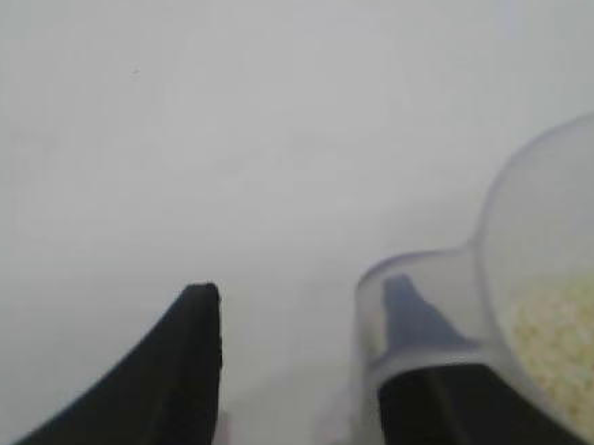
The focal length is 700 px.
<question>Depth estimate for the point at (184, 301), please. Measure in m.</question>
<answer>About 0.112 metres.</answer>
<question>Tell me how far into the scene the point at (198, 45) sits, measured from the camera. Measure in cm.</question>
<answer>Around 26.3 centimetres.</answer>
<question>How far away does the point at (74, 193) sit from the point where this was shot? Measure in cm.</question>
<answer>About 21.6 centimetres.</answer>
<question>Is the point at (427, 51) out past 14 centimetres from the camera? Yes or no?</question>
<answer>Yes</answer>
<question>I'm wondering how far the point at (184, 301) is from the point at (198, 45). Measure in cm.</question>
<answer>They're about 17.1 centimetres apart.</answer>
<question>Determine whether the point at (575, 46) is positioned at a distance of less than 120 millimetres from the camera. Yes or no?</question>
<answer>No</answer>
